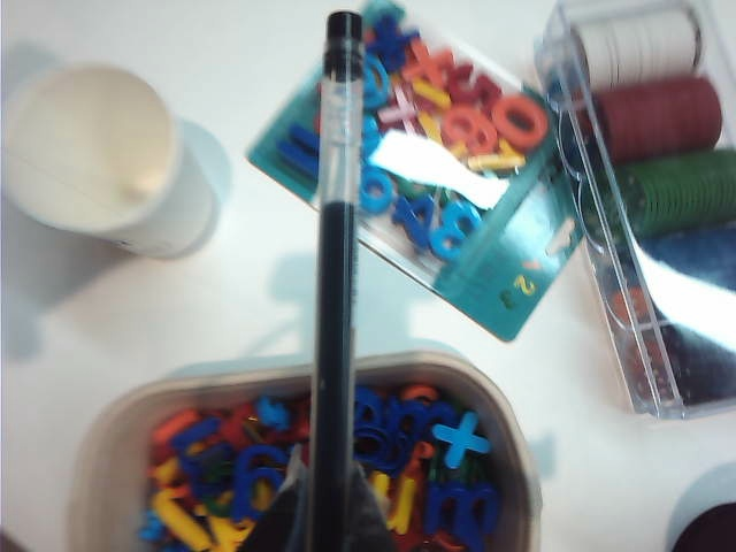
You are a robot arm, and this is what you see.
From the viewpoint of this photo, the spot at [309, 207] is 29 cm away.
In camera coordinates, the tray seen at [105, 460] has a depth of 23 cm.
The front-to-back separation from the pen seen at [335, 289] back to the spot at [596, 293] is 19 cm.
